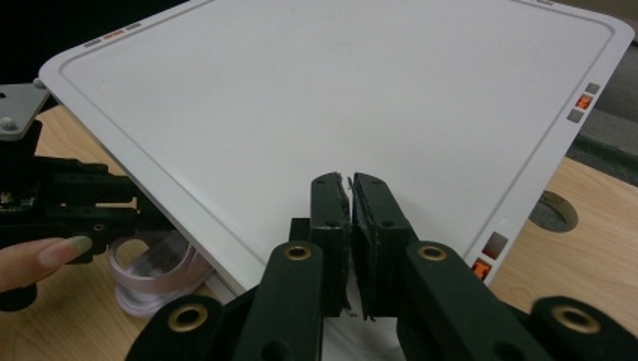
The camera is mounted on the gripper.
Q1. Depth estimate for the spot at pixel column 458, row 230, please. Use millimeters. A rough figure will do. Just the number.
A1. 108

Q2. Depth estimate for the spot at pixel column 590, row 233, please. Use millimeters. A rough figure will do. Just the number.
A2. 295

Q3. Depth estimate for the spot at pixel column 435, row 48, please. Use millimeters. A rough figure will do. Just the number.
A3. 181

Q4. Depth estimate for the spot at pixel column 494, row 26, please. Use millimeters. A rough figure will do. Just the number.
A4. 195

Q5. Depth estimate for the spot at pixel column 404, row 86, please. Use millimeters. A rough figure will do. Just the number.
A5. 161

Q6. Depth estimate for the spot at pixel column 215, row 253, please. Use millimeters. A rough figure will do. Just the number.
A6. 103

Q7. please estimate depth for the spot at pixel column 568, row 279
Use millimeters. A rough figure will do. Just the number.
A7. 269

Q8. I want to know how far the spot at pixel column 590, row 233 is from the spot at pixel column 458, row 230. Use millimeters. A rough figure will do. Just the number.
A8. 276

